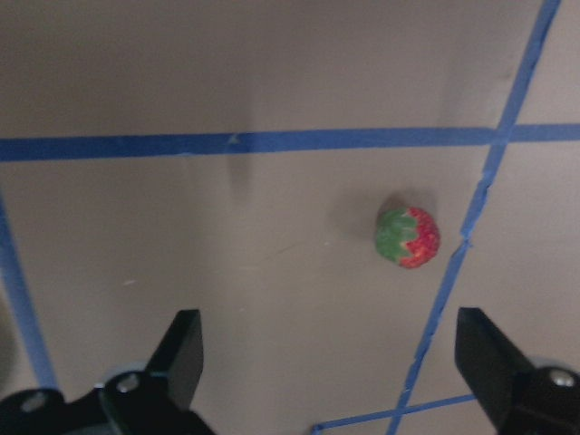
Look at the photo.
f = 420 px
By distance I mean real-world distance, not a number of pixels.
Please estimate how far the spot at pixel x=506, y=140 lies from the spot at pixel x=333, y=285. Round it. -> 0.12 meters
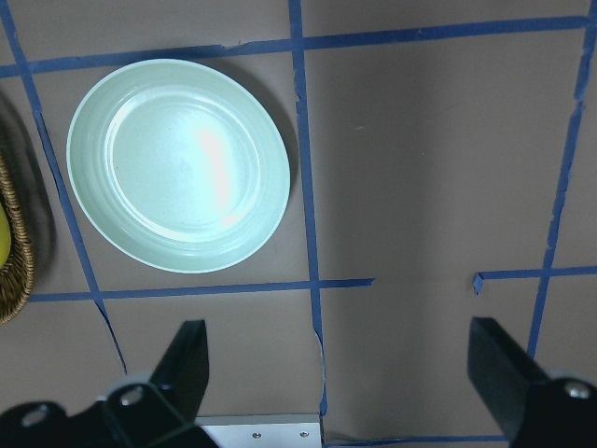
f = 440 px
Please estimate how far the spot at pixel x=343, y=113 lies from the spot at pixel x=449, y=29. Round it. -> 0.11 meters
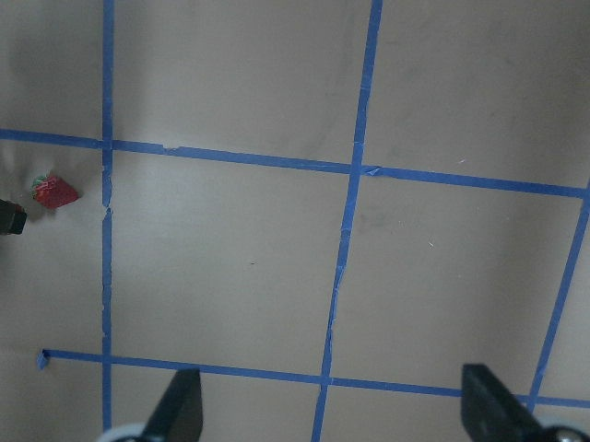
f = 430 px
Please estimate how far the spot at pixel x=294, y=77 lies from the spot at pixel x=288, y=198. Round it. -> 0.11 meters
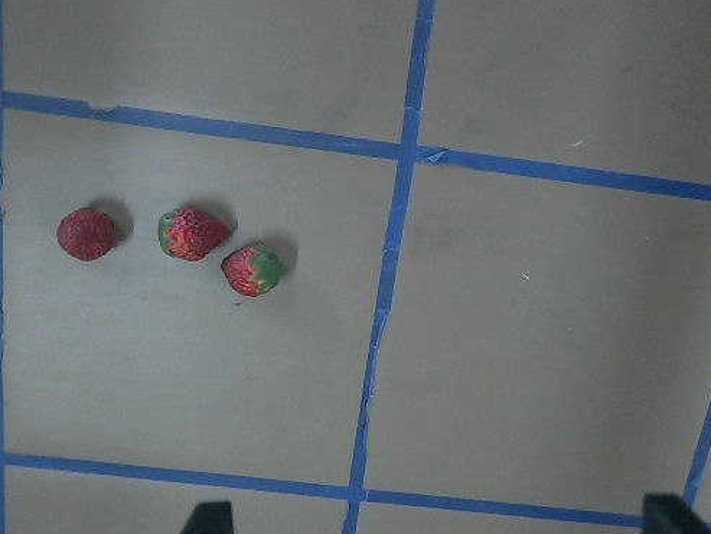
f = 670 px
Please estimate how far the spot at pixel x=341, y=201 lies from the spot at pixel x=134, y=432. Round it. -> 0.21 meters
